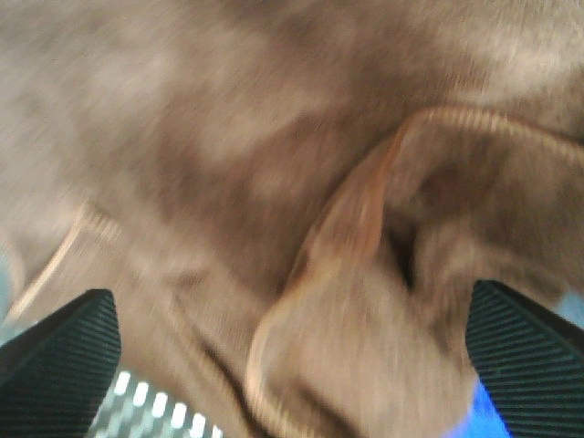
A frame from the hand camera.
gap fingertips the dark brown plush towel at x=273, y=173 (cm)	6.2
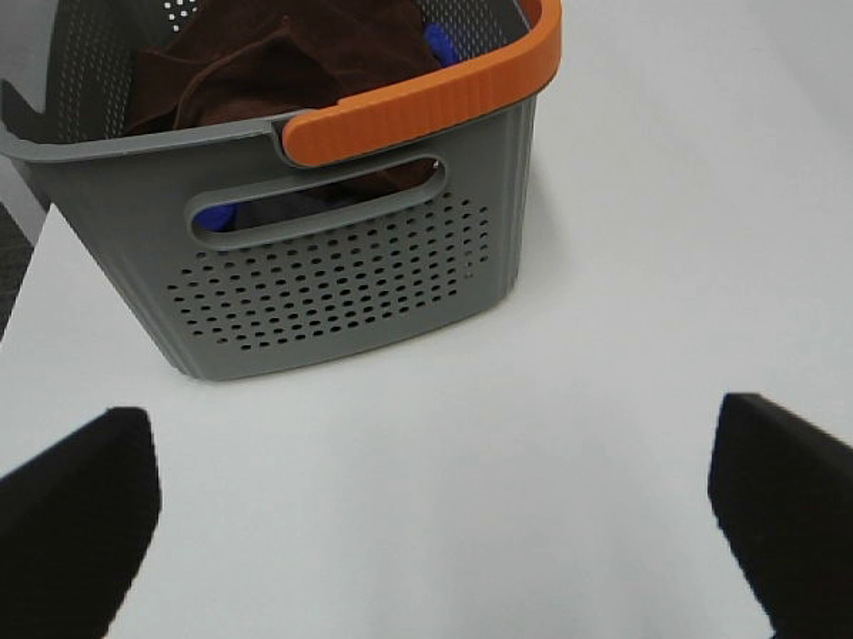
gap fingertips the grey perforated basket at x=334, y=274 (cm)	25.7
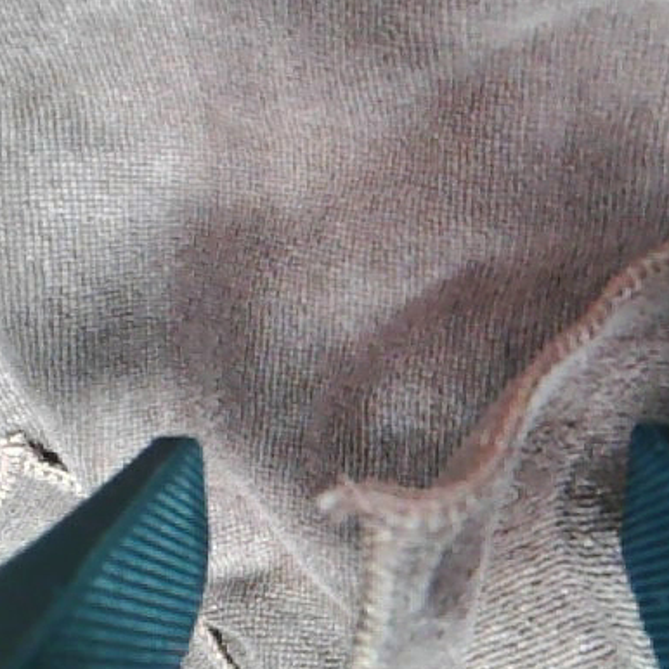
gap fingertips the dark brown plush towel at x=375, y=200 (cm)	4.9
